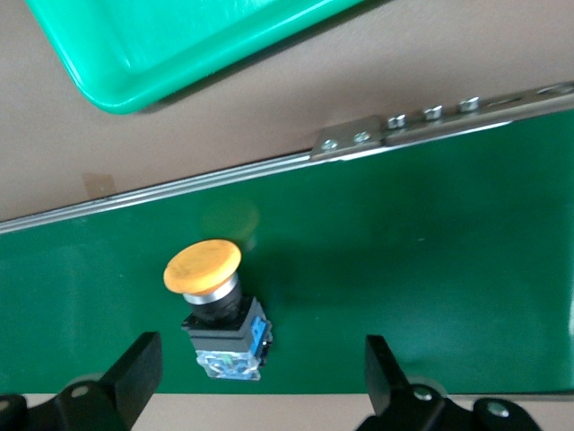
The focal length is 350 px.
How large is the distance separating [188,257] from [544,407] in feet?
1.002

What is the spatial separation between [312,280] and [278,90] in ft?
0.387

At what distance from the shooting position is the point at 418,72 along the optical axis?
7.62 inches

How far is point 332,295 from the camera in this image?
0.613 feet

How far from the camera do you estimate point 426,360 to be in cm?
19.2

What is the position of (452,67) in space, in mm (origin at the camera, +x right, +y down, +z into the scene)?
(89, -82, 189)

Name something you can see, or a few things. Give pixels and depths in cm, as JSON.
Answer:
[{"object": "orange-capped button", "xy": [215, 310], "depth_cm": 17.3}]

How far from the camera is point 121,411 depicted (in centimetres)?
11.3

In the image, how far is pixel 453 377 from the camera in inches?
7.58

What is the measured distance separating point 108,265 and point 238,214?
9.9cm

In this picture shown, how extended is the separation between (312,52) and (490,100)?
103mm

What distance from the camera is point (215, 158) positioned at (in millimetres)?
245

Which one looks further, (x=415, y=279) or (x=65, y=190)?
(x=65, y=190)

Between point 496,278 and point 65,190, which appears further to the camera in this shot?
point 65,190

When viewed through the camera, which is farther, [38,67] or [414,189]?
[38,67]

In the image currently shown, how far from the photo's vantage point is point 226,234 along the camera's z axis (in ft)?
0.606

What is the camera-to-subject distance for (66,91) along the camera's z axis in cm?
24.8

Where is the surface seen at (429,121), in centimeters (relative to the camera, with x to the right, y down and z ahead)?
(5.9, -4.0, 14.6)
